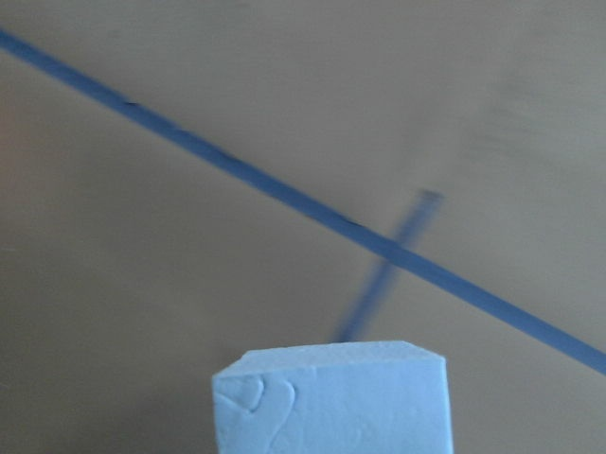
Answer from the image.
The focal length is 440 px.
(1) How far does the camera sit from the spot at <153, 387>? (in centimeters)
Solution: 21.8 centimetres
(2) please estimate depth for the spot at <427, 316>
(in centimeters)
Solution: 23.2 centimetres
(3) Is the spot at <168, 356> in excess of 34 centimetres from the lens? (Y/N)
Solution: N
(4) How far off is the spot at <77, 139> from whoever took this picture? (in centimeters)
Solution: 23.8 centimetres
(5) At what distance from the camera does the spot at <370, 265> appear? (in centimeters)
Solution: 23.5 centimetres
(6) Guess how far the spot at <431, 295> is from the lens. (in centimeters)
Solution: 23.4 centimetres
